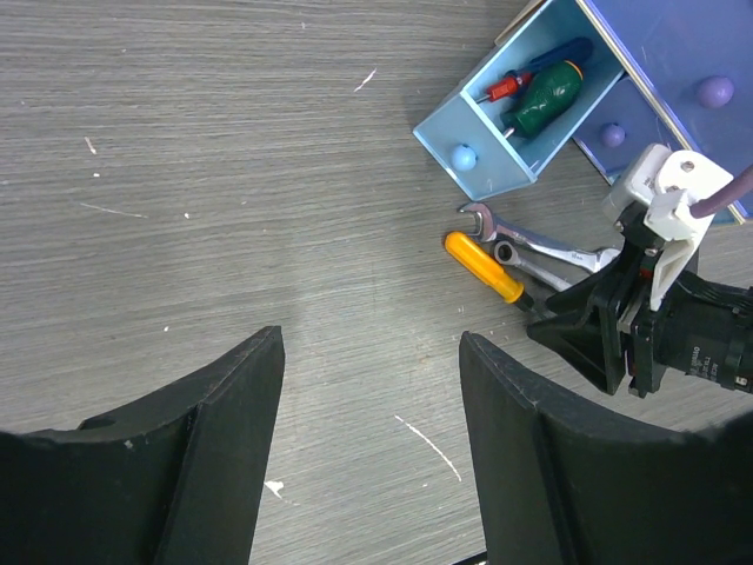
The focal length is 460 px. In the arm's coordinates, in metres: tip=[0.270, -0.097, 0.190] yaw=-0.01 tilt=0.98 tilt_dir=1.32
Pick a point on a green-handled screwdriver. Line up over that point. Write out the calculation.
Green-handled screwdriver: pixel (542, 98)
Spot straight below the gripper: (284, 323)
Gap right in the image ≈ 0.176 m
Gap up in the image ≈ 0.166 m
Image right, in the arm's axes = (cos(yaw), sin(yaw)) = (cos(-0.01), sin(-0.01)) = (1.000, -0.010)
Image up, in the arm's axes = (-sin(yaw), cos(yaw)) = (0.010, 1.000)
Move = gap right × image right + gap up × image up = 0.176 × (1.000, -0.010) + 0.166 × (0.010, 1.000) = (0.178, 0.164) m
Target = tip + move = (0.270, -0.097) + (0.178, 0.164) = (0.448, 0.067) m
Length of the move = √(0.178² + 0.164²) = 0.242 m
Already lined up (within 0.02 m)? 0.242 ≥ 0.02, so no
